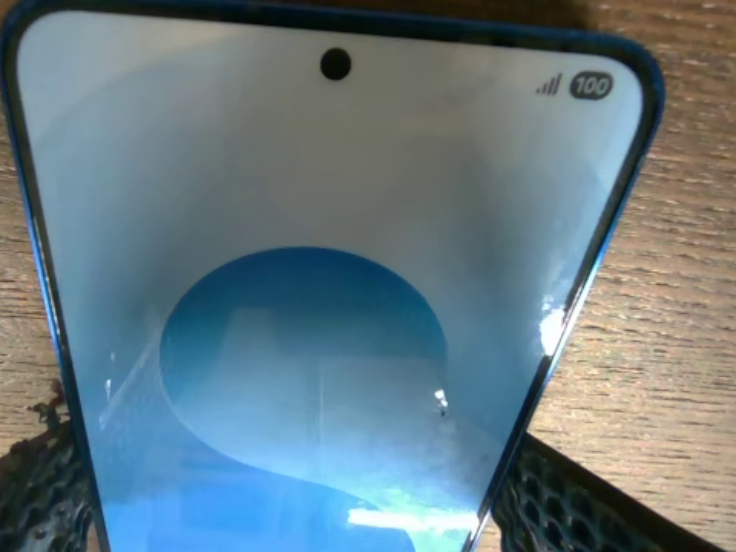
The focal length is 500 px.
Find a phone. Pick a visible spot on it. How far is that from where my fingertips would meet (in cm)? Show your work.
Where the fingertips would meet: at (298, 453), depth ≈ 9.5 cm
Phone: at (327, 181), depth ≈ 6.6 cm
Forward = object depth − fingertip depth = 6.6 − 9.5 = -2.9 cm
Right of the fingertips ≈ 0.4 cm
Down from the fingertips ≈ -4.6 cm
Total distance = √(forward² + right² + down²) = √((-2.9)² + 0.4² + (-4.6)²) = 5.5 cm
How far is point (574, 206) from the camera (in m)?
0.07
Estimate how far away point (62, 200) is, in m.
0.07
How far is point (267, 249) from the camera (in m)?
0.07
